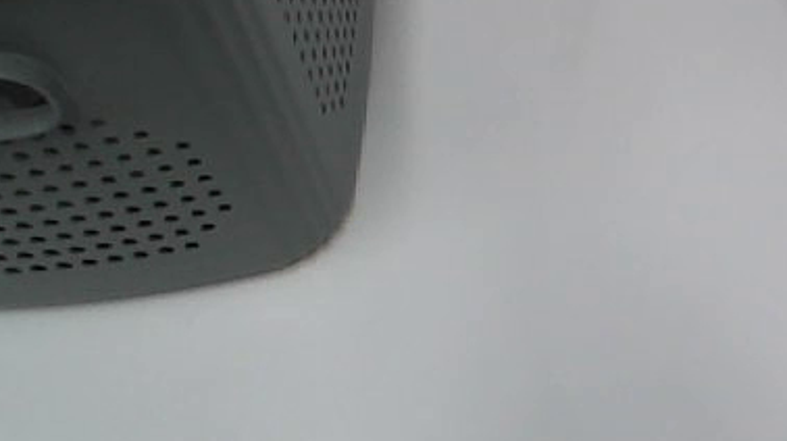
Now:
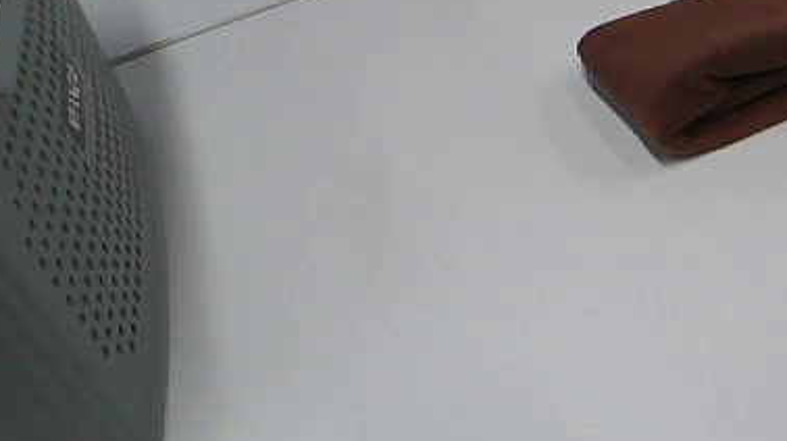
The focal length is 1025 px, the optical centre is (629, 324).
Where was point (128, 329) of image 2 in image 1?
[340, 87]
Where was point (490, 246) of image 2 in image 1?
[691, 75]
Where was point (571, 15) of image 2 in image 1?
out of view
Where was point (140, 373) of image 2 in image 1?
[345, 131]
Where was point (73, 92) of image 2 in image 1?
out of view
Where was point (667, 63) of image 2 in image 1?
out of view
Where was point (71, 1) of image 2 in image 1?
out of view
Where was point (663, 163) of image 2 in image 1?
out of view
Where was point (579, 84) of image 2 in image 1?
out of view
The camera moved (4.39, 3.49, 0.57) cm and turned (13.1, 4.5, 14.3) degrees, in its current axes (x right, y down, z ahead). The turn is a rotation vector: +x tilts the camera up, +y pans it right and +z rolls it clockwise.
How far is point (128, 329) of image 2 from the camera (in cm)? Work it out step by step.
In image 1: (340, 87)
Lens distortion: small
Corrected for the turn = (340, 87) rotated by (-13.1, -4.5, -14.3) degrees = (236, 409)
Disparity in x = 236 - 128 = 108 px
Pixels from centre = 236 - 629 = -393 px
Depth = (focal length * move right - pixels from centre * move ahead) / disparity = (1025 * 4.39 - (-393) * 0.57) / 108 = (4499.75 - (-224.01)) / 108 = 4723.76 / 108 = 43.7 cm
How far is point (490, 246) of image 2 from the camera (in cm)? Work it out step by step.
In image 1: (691, 75)
Lens distortion: small
Corrected for the turn = (691, 75) rotated by (-13.1, -4.5, -14.3) degrees = (577, 314)
Disparity in x = 577 - 490 = 87 px
Pixels from centre = 577 - 629 = -52 px
Depth = (focal length * move right - pixels from centre * move ahead) / disparity = (1025 * 4.39 - (-52) * 0.57) / 87 = (4499.75 - (-29.64)) / 87 = 4529.39 / 87 = 52.1 cm
